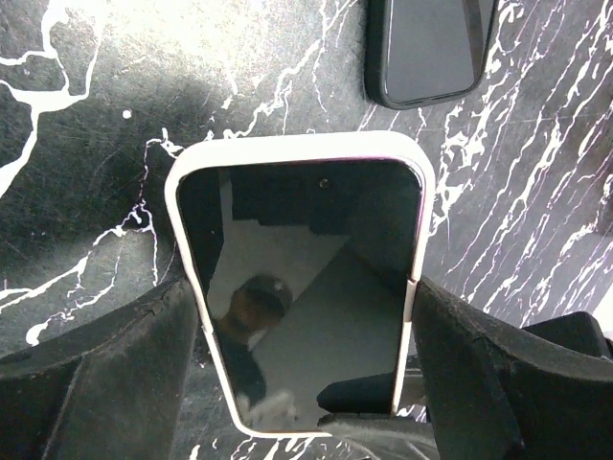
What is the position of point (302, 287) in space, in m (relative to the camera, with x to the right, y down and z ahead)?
(-0.001, 0.019, 0.139)

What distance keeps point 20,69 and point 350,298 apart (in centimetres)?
12.5

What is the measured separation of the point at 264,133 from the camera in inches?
7.04

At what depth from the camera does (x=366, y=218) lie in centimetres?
12.2

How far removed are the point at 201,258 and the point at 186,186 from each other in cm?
2.6

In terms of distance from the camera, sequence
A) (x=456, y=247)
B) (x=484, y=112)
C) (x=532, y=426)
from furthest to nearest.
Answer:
(x=456, y=247) > (x=484, y=112) > (x=532, y=426)

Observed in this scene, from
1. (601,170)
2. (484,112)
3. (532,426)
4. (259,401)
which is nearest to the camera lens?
(532,426)

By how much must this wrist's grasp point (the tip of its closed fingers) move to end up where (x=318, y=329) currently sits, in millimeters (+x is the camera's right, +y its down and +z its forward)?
(5, 17, 1)

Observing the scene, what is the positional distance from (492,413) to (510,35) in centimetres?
23.5

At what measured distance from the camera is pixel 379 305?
142 mm

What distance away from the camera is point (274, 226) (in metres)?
0.12

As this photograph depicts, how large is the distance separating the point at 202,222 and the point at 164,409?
52mm

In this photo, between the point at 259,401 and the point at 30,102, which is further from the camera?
the point at 259,401

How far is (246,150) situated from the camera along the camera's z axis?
113 mm

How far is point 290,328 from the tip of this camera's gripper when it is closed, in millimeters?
17

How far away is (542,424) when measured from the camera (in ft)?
0.21

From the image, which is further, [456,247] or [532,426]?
[456,247]

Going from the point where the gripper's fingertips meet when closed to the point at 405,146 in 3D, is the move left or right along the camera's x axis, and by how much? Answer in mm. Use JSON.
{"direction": "right", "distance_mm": 27}

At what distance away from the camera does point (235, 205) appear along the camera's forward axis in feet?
0.39

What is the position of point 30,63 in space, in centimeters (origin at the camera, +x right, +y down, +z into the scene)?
(-8.3, -5.0, 12.5)

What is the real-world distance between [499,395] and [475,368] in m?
0.01

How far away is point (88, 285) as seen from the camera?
0.16 metres

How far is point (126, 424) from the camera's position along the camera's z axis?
0.09 m

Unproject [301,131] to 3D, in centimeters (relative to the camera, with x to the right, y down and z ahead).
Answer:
(-0.2, -4.4, 18.9)

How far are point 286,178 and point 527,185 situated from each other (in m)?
0.28

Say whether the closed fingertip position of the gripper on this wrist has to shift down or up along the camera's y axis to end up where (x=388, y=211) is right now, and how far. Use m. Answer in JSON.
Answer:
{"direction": "up", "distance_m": 0.025}

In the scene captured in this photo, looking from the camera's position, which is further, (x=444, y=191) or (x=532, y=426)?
(x=444, y=191)
